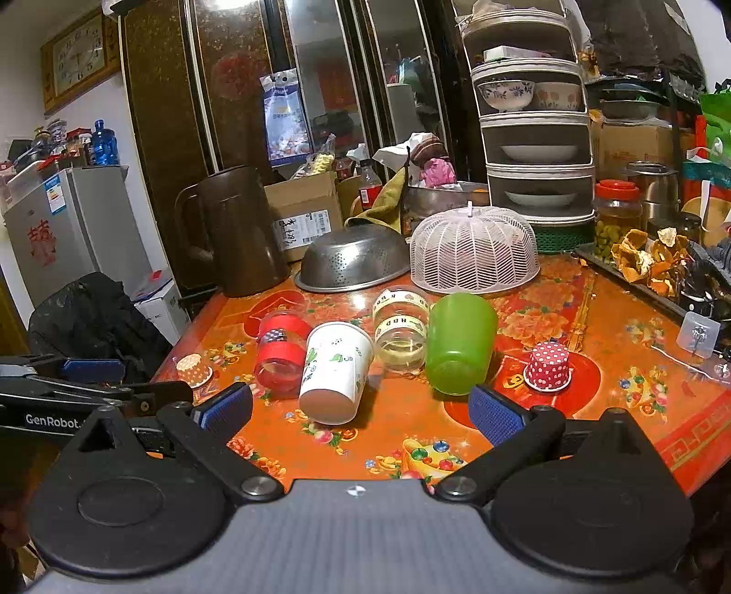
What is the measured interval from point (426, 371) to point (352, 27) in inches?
51.56

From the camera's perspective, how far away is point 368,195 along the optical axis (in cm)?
79.7

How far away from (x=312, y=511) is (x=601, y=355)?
0.369m

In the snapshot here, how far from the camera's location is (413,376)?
0.350m

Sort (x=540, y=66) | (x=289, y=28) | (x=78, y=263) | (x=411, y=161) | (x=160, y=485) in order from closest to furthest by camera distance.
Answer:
(x=160, y=485), (x=540, y=66), (x=411, y=161), (x=289, y=28), (x=78, y=263)

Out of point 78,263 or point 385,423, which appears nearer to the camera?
point 385,423

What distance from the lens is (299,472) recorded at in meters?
0.261

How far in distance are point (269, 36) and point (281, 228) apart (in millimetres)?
859

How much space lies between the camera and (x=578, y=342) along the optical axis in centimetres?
33.0

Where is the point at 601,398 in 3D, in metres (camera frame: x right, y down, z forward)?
(0.225, 0.088, 0.252)

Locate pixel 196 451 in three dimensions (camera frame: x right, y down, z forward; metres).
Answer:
(-0.037, 0.033, 0.064)

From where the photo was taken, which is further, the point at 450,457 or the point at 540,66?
the point at 540,66

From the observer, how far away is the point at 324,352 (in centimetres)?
30.6

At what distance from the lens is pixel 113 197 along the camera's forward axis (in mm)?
1342

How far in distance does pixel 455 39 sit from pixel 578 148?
918 mm

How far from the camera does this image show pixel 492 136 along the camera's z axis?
1.921 ft

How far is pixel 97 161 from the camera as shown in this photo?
50.51 inches

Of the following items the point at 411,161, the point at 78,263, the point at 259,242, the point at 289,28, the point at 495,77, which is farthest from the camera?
the point at 78,263

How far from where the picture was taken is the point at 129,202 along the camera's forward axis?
60.30 inches

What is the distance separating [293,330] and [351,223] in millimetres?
431

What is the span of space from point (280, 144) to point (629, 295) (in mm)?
1106

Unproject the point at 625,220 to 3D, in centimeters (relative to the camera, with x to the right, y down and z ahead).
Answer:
(42.5, -13.6, 41.2)

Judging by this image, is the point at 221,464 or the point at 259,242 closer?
the point at 221,464
